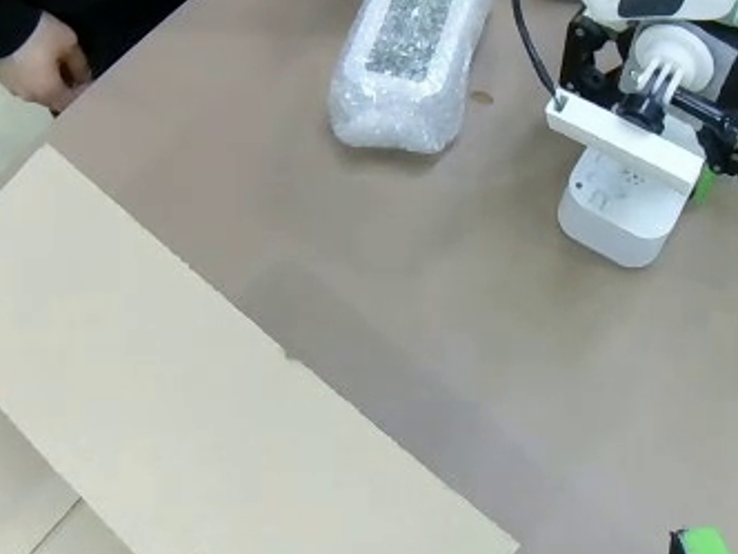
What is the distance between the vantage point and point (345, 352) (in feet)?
1.61

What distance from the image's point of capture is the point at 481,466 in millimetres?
460

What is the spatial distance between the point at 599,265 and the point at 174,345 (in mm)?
271

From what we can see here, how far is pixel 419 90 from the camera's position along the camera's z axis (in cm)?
50.0

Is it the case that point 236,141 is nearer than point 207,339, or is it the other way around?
point 207,339

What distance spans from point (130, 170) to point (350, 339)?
0.20 metres

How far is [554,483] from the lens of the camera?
17.81 inches

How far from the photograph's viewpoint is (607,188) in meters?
0.47

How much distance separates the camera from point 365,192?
1.746ft

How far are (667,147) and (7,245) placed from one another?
34.5cm

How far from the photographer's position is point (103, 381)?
38.4 centimetres

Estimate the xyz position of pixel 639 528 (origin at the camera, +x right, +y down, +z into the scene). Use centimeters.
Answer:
(15.9, 14.6, 43.8)

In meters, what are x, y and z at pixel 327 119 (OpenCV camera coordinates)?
(-0.029, -0.111, 0.557)

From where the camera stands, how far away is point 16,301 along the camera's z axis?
0.41 m

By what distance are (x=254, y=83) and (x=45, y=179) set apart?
193 millimetres

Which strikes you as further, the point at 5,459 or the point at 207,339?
the point at 5,459

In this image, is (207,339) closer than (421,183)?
Yes
